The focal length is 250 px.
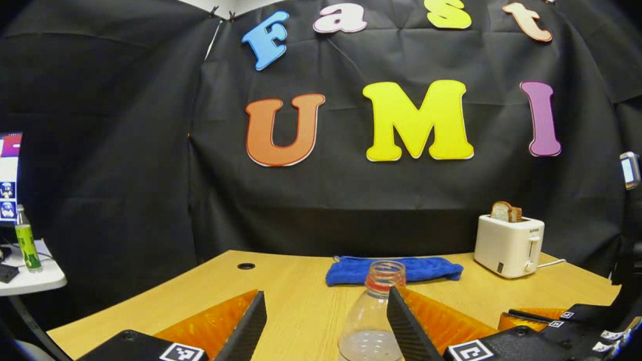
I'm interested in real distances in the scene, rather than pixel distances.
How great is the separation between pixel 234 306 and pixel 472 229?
742 mm

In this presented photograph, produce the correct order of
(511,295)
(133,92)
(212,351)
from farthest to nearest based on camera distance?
1. (133,92)
2. (511,295)
3. (212,351)

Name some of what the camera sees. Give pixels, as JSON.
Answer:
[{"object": "clear water bottle", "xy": [367, 357]}]

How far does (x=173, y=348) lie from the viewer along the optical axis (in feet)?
0.192

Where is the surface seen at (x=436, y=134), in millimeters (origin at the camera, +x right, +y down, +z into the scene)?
(349, -163, 683)

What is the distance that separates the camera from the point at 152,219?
730 mm

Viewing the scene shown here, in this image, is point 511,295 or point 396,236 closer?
point 511,295

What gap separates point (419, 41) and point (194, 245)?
122.1 cm

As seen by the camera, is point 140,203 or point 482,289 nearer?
point 482,289

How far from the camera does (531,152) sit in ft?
1.984

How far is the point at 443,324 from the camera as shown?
85mm

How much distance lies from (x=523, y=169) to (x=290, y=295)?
0.805m

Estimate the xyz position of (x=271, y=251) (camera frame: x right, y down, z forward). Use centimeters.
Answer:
(-16.4, 26.5, 77.9)

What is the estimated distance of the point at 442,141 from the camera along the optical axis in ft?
2.227

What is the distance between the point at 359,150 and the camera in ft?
2.415

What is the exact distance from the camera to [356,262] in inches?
23.83

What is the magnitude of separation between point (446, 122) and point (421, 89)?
0.485 feet

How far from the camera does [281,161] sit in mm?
803
